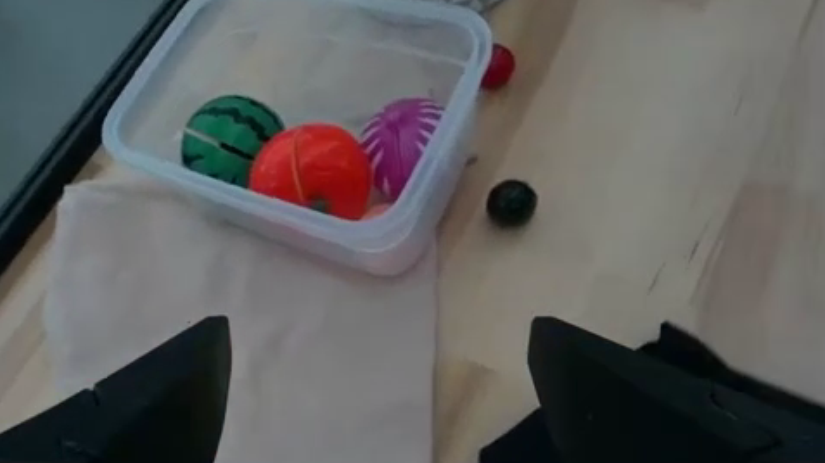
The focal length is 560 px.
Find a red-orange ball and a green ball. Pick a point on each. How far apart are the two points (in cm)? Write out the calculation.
Red-orange ball: pixel (312, 168), depth ≈ 26.1 cm
Green ball: pixel (234, 123), depth ≈ 29.6 cm
Gap in the image plane ≈ 5.1 cm
Depth gap = 29.6 - 26.1 = 3.5 cm
Total distance = sqrt(gap in the image plane^2 + depth gap^2) = sqrt(5.1^2 + 3.5^2) = 6.2 cm
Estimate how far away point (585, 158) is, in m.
0.303
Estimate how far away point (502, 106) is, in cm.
33.2
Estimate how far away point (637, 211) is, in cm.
28.3
